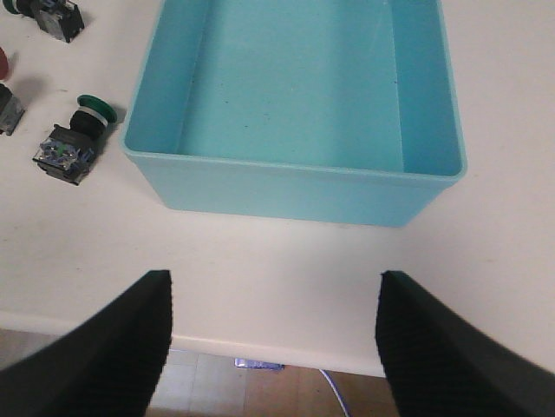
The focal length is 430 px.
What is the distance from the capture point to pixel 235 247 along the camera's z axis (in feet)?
1.210

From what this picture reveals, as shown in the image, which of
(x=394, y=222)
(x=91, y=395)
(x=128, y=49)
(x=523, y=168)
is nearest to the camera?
(x=91, y=395)

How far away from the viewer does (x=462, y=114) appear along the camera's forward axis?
44.2 cm

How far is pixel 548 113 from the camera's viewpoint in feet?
1.474

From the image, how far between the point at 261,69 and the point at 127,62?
142 mm

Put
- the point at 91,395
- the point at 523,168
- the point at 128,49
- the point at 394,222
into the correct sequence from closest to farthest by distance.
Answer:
1. the point at 91,395
2. the point at 394,222
3. the point at 523,168
4. the point at 128,49

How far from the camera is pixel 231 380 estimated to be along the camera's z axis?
3.321ft

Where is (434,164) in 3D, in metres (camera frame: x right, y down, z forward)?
(0.124, -0.026, 0.333)

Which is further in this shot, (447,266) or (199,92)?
(199,92)

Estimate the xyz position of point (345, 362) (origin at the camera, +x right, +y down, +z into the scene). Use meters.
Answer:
(0.055, 0.126, 0.331)

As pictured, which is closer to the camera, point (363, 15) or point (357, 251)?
point (357, 251)

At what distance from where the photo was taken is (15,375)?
0.066 m

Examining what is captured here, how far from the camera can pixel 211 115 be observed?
425 mm

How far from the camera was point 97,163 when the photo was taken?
400 millimetres

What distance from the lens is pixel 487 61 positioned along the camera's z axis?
476mm

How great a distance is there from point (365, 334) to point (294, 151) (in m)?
0.176

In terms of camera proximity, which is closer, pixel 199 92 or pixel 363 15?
pixel 199 92

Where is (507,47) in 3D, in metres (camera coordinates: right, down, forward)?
(0.264, -0.171, 0.488)

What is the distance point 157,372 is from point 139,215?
291 millimetres

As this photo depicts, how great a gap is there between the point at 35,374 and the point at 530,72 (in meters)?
0.542

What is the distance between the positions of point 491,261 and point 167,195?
0.927 feet

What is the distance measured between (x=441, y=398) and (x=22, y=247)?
1.216ft

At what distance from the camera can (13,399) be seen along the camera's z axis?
0.191 feet
